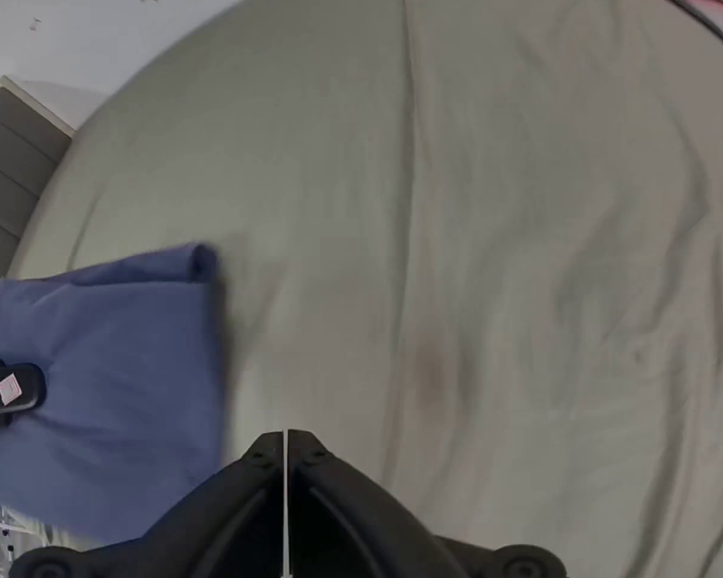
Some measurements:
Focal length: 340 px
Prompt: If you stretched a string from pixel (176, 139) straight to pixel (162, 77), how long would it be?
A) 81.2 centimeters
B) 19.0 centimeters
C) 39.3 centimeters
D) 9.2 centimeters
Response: C

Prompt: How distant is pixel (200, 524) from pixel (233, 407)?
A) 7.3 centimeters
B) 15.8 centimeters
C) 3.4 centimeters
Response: B

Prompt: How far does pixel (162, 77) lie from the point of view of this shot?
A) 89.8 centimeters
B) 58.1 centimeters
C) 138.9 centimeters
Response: B

